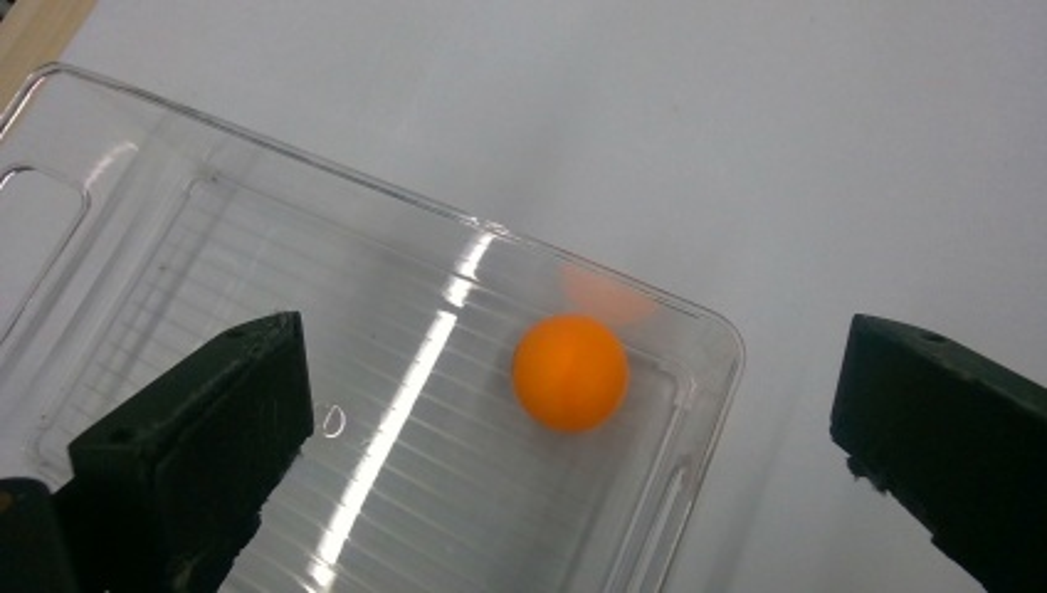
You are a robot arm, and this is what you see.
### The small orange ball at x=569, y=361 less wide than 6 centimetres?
yep

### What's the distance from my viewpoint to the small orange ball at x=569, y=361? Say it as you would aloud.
seventeen centimetres

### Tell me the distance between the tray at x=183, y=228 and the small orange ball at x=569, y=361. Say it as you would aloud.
twenty-one centimetres

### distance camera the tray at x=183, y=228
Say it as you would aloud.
twenty-six centimetres

